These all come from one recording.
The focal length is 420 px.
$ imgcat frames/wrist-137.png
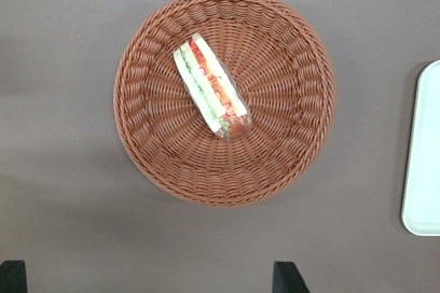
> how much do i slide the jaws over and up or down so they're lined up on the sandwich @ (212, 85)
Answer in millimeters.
right: 48 millimetres, then up: 52 millimetres
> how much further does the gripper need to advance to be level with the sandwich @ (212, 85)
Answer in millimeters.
about 359 millimetres
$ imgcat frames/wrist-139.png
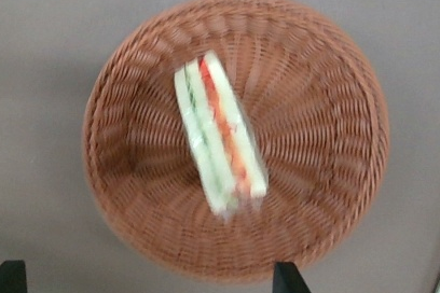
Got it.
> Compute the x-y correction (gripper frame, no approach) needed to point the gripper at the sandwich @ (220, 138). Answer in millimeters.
right: 44 millimetres, then up: 16 millimetres
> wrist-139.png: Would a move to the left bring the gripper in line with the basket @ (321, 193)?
no
